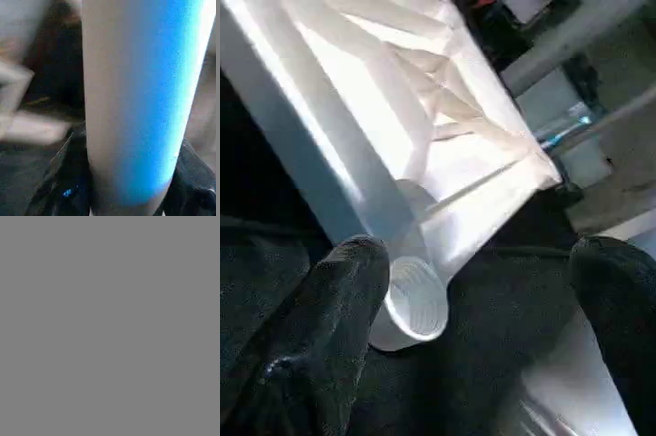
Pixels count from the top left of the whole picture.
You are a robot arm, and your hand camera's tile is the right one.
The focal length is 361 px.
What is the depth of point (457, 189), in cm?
36.0
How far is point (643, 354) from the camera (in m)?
0.071
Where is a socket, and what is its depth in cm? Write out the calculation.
Pixel: (413, 313)
Opposite edges: (401, 348), (428, 265)
Size in pixels = √((428 − 401)² + (348 − 265)²) = 87 px
Real size ≈ 5.8 cm
Distance from the camera = focal length × real size ÷ size in pixels = 361 × 5.8 ÷ 87 = 24.1 cm
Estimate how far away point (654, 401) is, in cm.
6.8
